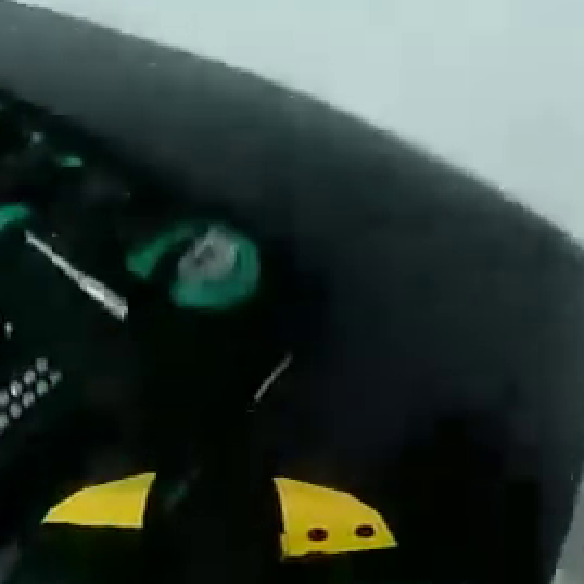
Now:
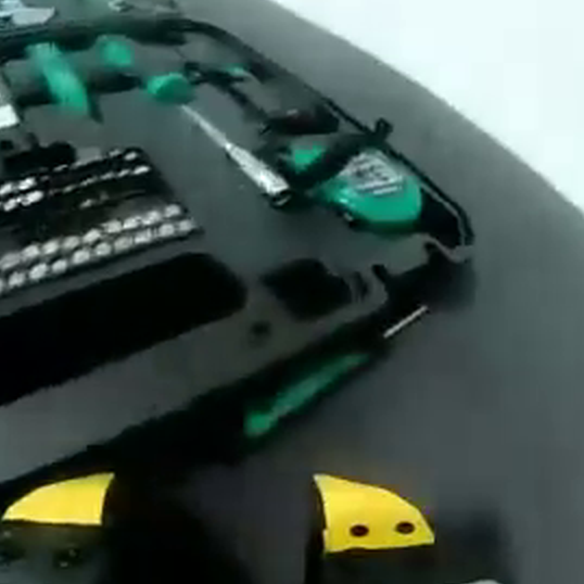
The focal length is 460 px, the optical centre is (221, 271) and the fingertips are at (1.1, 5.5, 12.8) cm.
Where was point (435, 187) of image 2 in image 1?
[272, 240]
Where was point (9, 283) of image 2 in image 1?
out of view
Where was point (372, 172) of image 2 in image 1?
[208, 255]
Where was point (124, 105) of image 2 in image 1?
out of view
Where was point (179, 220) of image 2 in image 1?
[49, 374]
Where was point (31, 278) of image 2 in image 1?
out of view
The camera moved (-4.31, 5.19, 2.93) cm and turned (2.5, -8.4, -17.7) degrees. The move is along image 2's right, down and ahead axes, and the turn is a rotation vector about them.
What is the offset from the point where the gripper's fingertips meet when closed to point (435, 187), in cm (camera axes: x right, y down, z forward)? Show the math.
Match in image 1: (272, 240)
Lens distortion: too large to triangulate
Estimated depth: about 21.4 cm
Right of the camera: about 10.9 cm
Down from the camera: about -4.2 cm
Offset = (right, down, depth) - fingertips = (10.9, -4.2, 21.4) - (1.1, 5.5, 12.8) = (9.8, -9.7, 8.6) cm
Between the fingers? no
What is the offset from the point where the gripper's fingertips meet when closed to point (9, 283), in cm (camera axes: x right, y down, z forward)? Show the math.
Match in image 1: out of view, so can't triangulate
Estimated depth: about 13.6 cm
Right of the camera: about -6.8 cm
Down from the camera: about 0.4 cm
Offset = (right, down, depth) - fingertips = (-6.8, 0.4, 13.6) - (1.1, 5.5, 12.8) = (-7.9, -5.1, 0.8) cm
Between the fingers? no
